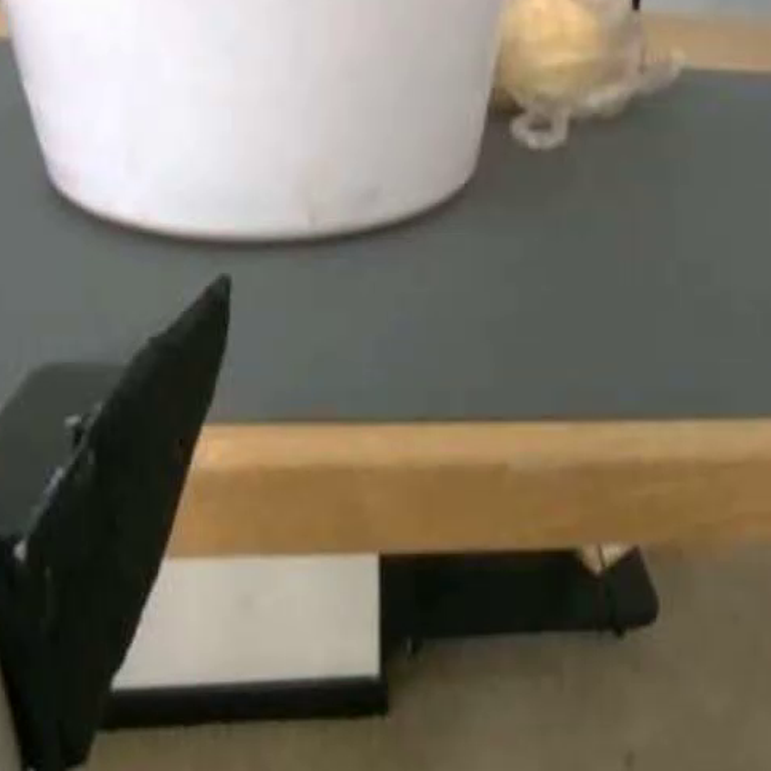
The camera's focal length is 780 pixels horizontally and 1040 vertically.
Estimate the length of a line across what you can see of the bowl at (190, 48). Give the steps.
Actual size ≈ 18.4 cm
Opposite edges: (13, 48), (497, 48)
Size in pixels = 497 - 13 = 484 px
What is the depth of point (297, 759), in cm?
106.3
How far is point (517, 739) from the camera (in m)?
1.106
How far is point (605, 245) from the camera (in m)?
0.314
